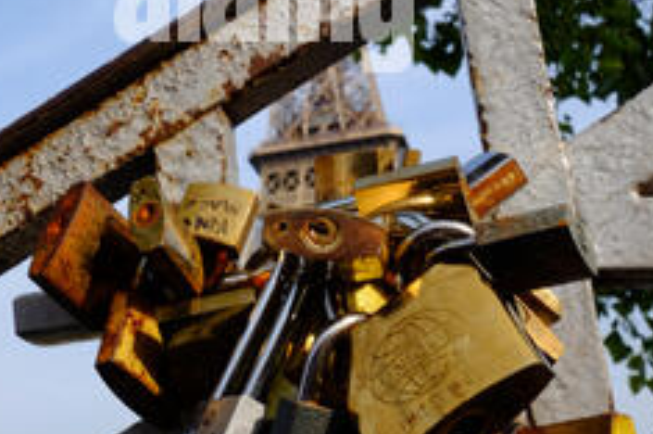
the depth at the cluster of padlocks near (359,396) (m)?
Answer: About 0.423 m from the camera.
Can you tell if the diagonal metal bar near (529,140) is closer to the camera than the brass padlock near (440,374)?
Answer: No
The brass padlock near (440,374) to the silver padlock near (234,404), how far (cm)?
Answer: Looks like 5.9 cm.
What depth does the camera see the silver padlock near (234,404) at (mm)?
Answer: Its depth is about 438 mm.
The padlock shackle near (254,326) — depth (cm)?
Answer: 46.9 cm, roughly.
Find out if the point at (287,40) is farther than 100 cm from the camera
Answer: No
